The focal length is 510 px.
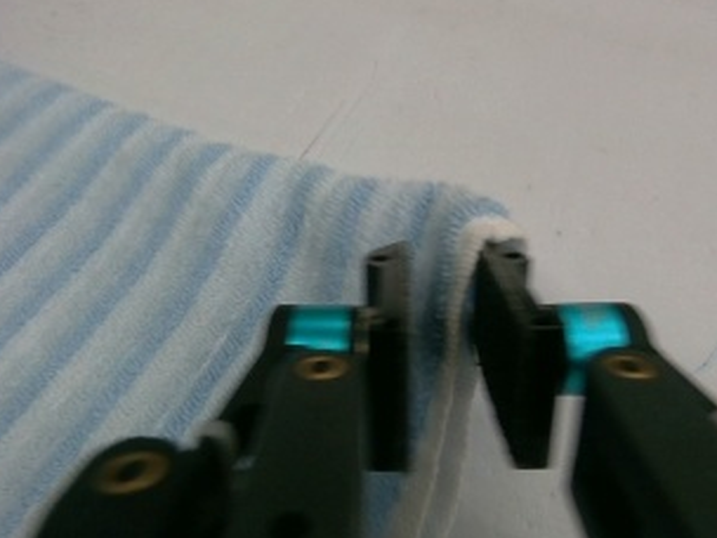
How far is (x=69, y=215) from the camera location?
16.7cm

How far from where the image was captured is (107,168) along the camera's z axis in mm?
176

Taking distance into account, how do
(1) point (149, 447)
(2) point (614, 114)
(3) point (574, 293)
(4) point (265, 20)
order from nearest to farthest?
1. (1) point (149, 447)
2. (3) point (574, 293)
3. (2) point (614, 114)
4. (4) point (265, 20)

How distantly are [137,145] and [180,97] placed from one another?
0.028m

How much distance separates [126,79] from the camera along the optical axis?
20.3cm

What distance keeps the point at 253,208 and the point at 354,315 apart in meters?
0.076

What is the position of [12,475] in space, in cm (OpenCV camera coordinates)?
(-8.1, 4.9, 12.5)

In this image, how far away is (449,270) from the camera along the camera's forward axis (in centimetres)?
10.1

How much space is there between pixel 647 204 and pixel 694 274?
1.02 inches

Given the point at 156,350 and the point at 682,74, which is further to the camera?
the point at 682,74

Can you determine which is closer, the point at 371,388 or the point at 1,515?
the point at 371,388

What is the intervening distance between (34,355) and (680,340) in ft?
0.558

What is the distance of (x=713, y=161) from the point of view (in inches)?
6.14

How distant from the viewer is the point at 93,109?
19.4 cm

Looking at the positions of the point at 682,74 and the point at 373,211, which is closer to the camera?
the point at 373,211

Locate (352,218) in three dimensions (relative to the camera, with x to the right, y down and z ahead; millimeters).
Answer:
(-1, -13, 129)

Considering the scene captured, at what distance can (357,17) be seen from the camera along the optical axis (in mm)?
213

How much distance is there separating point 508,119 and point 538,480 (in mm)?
117

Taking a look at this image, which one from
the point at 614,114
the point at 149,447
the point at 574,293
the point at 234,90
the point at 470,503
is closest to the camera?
the point at 149,447

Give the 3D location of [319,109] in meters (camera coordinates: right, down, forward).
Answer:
(-0.014, -0.057, 0.184)

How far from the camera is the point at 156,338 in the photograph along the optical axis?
12.6 centimetres

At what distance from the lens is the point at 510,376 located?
77 millimetres

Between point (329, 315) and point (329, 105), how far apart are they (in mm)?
126
